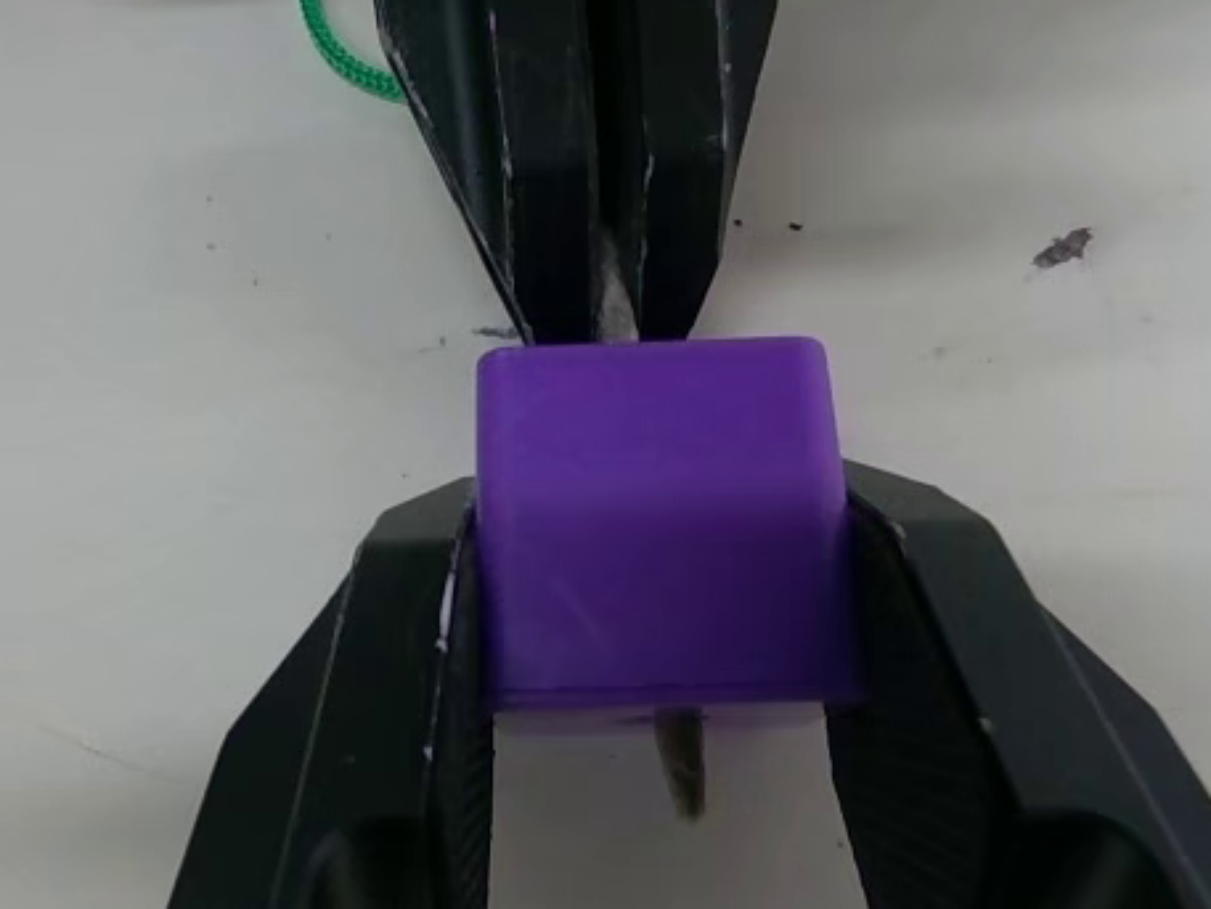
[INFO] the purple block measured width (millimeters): 29
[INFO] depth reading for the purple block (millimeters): 78
